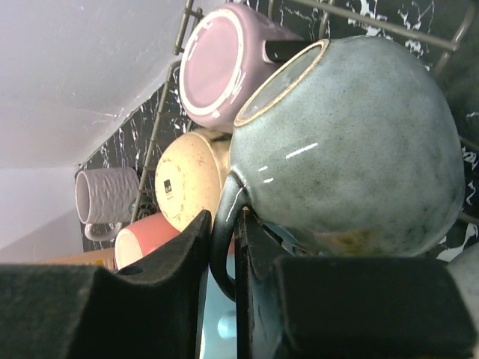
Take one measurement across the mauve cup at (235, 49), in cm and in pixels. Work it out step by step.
Actual size ≈ 8.3 cm
Edges: (188, 114), (261, 14)
Apparent size = √((261 − 188)² + (114 − 14)²) = 124 px
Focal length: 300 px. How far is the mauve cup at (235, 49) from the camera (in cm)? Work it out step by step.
Depth = focal length × actual size ÷ apparent size = 300 × 8.3 ÷ 124 = 20.1 cm
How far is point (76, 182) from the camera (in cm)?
51.7
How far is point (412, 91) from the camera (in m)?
0.104
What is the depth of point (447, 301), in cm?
3.2
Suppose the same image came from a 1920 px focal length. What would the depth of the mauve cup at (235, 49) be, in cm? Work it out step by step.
Depth = focal length × actual size ÷ apparent size = 1920 × 8.3 ÷ 124 = 128.5 cm
